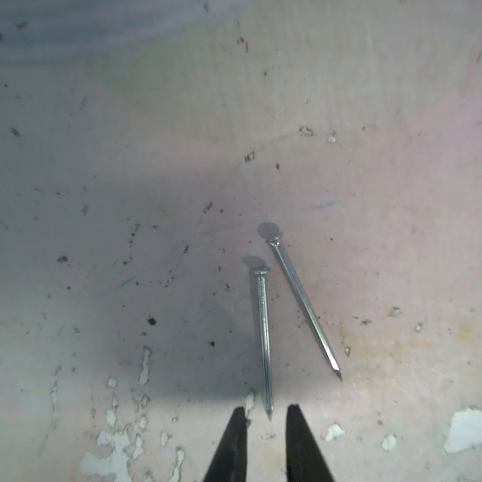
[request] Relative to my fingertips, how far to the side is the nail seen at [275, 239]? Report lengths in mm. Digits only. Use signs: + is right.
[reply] 3
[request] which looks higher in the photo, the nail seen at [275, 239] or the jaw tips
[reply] the nail seen at [275, 239]
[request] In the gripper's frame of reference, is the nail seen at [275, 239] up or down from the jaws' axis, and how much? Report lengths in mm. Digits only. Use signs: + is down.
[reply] -49
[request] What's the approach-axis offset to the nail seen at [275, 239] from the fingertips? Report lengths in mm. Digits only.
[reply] 27
